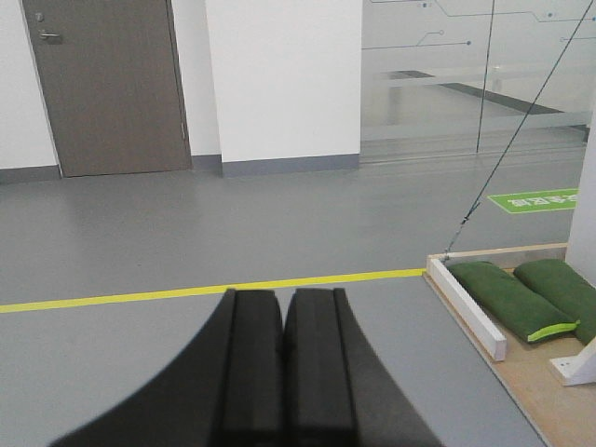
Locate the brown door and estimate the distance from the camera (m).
[106, 88], 3.10 metres
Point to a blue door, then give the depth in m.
I don't see any blue door in this image.
